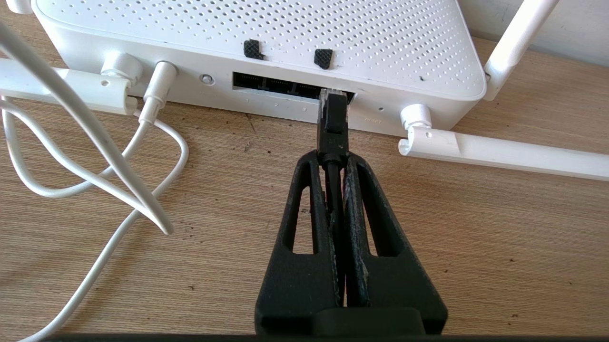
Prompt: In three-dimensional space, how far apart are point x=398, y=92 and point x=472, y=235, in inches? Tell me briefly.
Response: Straight-line distance, point x=398, y=92 to point x=472, y=235: 3.0 inches.

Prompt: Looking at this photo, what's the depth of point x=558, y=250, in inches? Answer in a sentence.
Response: From the lens, point x=558, y=250 is about 6.0 inches away.

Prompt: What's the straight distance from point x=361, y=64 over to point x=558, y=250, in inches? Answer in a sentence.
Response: The estimated distance from point x=558, y=250 to point x=361, y=64 is 5.3 inches.

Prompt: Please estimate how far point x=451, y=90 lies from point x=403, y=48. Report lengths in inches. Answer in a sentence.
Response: Measured point to point, point x=451, y=90 and point x=403, y=48 are 1.2 inches apart.

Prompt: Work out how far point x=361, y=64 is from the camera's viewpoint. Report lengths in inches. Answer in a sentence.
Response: The estimated depth of point x=361, y=64 from the camera is 5.3 inches.

